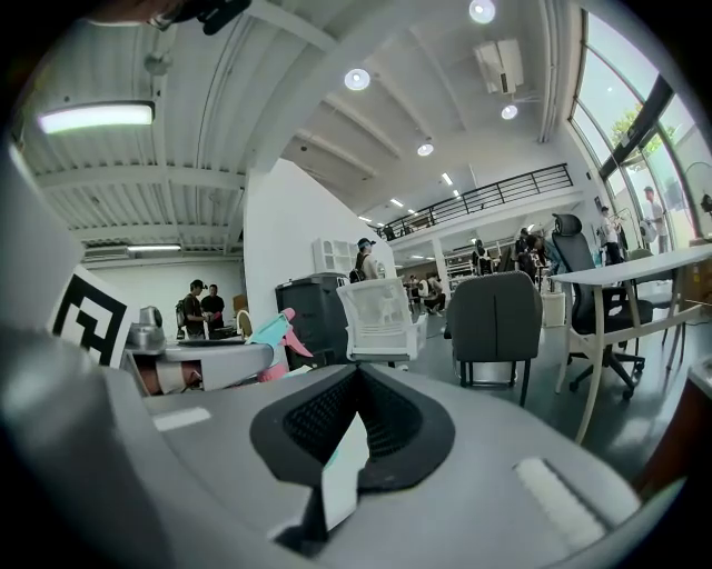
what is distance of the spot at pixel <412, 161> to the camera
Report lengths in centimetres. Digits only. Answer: 502
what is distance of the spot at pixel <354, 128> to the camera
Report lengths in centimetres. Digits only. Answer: 387
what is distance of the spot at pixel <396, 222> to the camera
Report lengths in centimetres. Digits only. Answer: 687
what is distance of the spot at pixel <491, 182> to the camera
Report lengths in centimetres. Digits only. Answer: 370
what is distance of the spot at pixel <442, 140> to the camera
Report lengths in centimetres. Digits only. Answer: 396
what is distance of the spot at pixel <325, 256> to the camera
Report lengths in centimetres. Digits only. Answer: 288
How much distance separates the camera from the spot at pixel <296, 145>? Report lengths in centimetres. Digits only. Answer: 404
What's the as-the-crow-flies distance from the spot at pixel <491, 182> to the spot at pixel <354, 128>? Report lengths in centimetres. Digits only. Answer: 429
